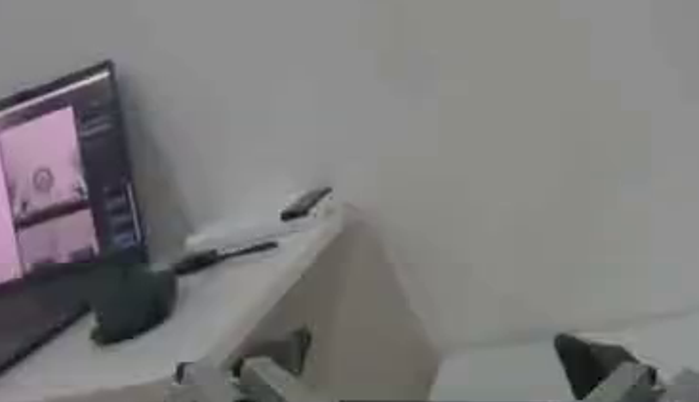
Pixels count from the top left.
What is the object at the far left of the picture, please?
A laptop with its screen on
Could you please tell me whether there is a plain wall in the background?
Yes, there is.
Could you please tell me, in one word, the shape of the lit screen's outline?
Rectangular
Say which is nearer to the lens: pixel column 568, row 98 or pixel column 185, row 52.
pixel column 568, row 98
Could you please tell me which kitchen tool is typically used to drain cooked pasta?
A colander
